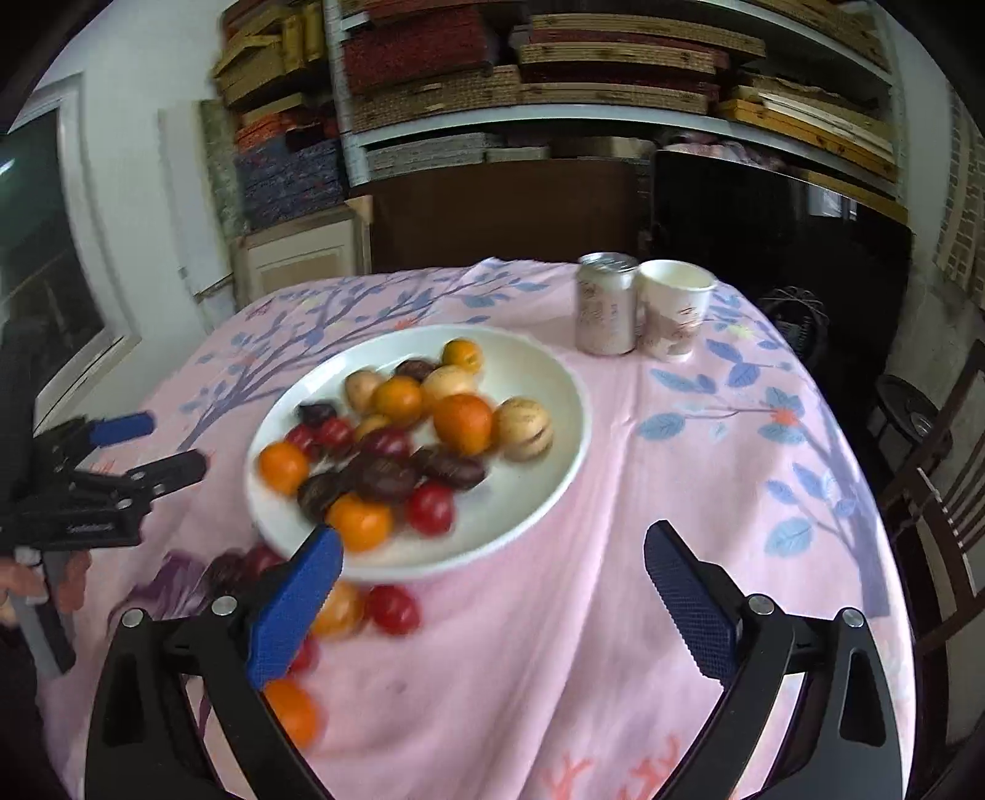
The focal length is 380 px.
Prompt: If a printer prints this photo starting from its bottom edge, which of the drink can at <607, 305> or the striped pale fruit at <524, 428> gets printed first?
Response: the striped pale fruit

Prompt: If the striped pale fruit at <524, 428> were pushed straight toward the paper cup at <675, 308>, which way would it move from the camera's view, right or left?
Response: right

